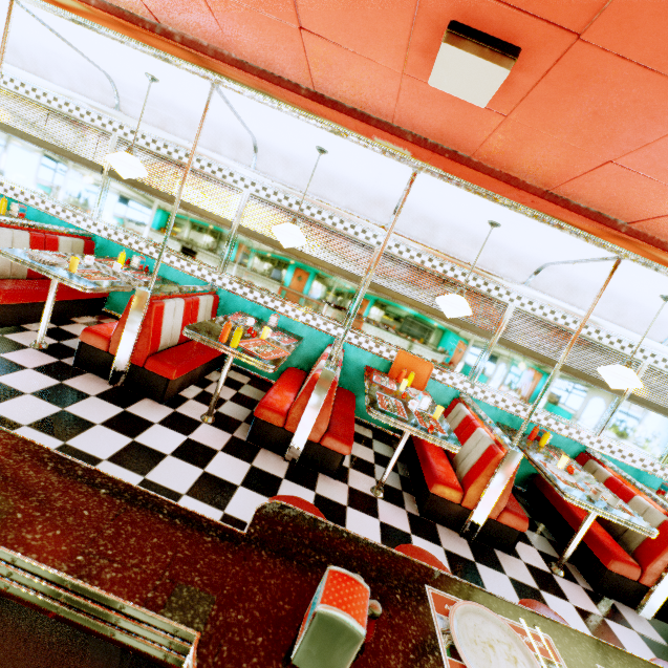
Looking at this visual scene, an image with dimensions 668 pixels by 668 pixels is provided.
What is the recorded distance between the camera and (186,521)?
3.33ft

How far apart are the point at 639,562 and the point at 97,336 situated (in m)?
6.15

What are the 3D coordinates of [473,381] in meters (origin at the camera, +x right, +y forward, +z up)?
(2.03, 4.88, -0.69)

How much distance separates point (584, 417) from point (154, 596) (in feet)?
19.0

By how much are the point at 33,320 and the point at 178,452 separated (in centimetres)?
275

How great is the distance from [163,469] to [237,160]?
12.8 feet

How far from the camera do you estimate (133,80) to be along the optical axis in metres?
4.00

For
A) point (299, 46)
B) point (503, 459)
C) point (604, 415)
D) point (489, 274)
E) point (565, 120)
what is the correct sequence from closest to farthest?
point (565, 120) < point (299, 46) < point (503, 459) < point (489, 274) < point (604, 415)

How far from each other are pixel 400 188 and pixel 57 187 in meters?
4.96

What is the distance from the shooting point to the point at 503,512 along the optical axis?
347 centimetres

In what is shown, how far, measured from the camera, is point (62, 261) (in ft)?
11.5

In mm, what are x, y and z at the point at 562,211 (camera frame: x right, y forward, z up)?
(1792, 2633, 960)

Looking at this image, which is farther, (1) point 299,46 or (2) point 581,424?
(2) point 581,424

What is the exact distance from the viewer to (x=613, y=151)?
189 cm

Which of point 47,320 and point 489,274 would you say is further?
point 489,274

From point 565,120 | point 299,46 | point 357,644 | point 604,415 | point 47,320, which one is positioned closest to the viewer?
point 357,644

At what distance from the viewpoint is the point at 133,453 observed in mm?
2756

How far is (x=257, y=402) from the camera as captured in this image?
448 centimetres

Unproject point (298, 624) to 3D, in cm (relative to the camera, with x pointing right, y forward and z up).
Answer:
(-9, 87, -75)

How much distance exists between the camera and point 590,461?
4.67 m

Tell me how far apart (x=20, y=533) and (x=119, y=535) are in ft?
0.69

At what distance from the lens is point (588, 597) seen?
3.41 m
